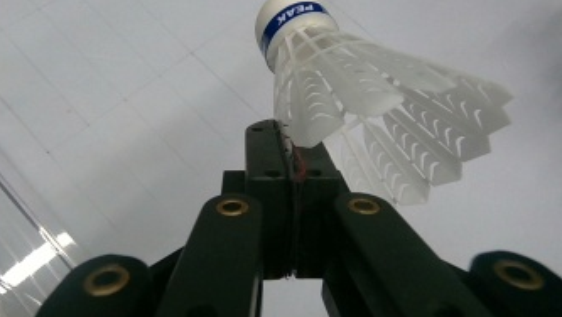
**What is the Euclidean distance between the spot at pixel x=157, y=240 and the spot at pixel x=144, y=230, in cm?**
about 1.0 centimetres

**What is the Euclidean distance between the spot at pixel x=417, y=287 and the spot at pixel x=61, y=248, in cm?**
about 21.1 centimetres

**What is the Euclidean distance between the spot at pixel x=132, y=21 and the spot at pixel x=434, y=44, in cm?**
about 24.1 centimetres

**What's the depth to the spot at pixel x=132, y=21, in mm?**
about 272 millimetres

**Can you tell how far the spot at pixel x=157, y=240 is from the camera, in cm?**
about 21.4 centimetres

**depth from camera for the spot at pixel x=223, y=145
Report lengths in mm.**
about 246 millimetres

